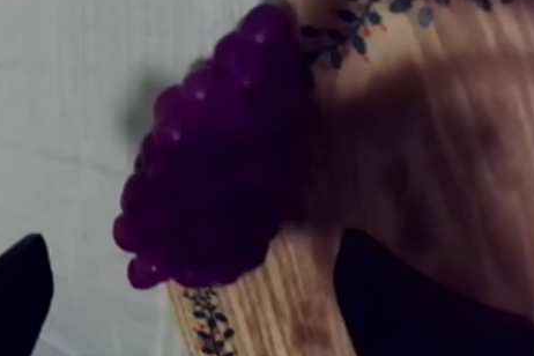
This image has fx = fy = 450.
measured depth of the grapes (centimetres): 15.2
estimated width of the grapes (centimetres): 6.1
